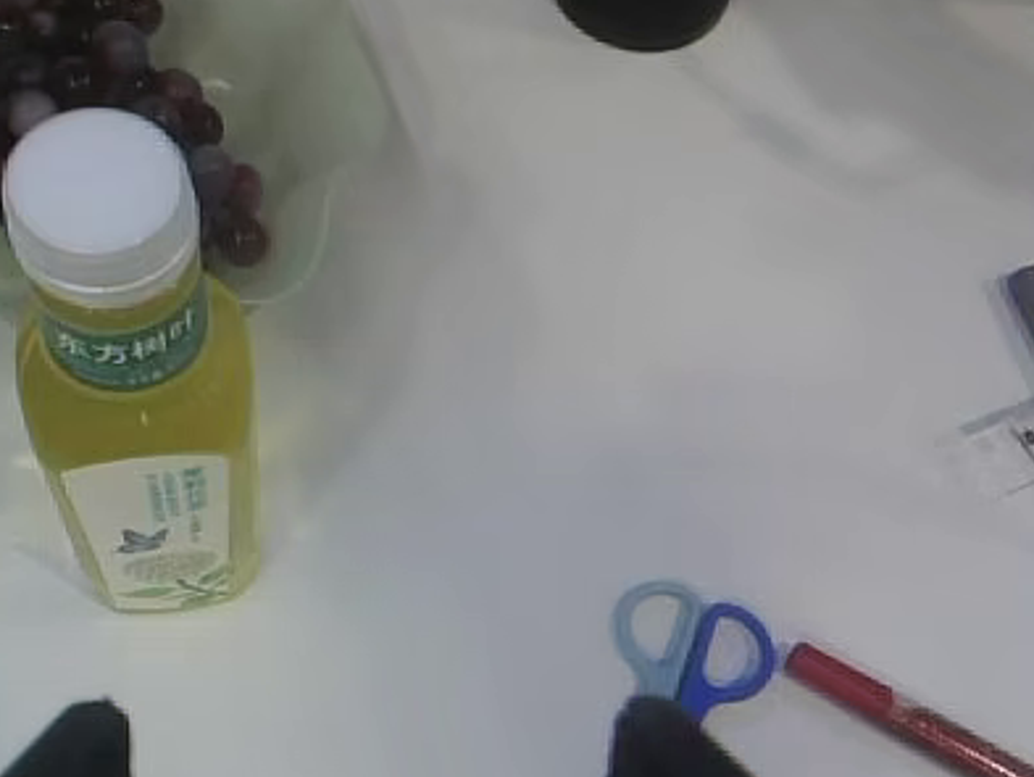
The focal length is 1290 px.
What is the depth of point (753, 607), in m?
0.452
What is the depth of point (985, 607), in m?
0.455
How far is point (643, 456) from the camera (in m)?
0.475
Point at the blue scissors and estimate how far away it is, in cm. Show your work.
Position in the image: (674, 675)
Opposite edges: (614, 616), (765, 685)
Span in pixels = √((765 − 614)² + (685 − 616)²) = 166 px
Actual span ≈ 5.4 cm
Depth = focal length × actual span ÷ span in pixels = 1290 × 5.4 ÷ 166 = 42.0 cm
